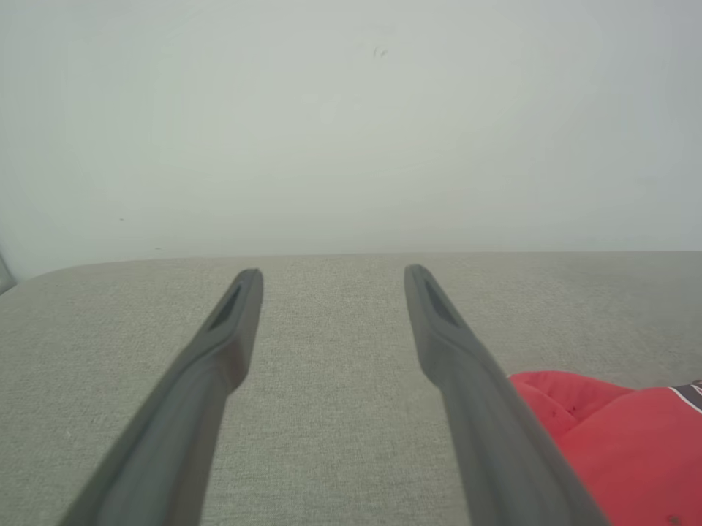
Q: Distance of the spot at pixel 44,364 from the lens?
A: about 30.5 cm
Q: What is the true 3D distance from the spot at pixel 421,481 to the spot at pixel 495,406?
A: about 20.3 cm
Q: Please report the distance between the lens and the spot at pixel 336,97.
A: about 54.3 cm
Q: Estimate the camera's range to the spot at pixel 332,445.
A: about 24.9 cm
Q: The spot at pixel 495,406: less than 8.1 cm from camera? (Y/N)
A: Y
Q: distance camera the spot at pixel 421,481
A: about 23.0 cm
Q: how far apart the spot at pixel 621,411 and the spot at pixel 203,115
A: about 60.3 cm
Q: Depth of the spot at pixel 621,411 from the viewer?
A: about 22.5 cm
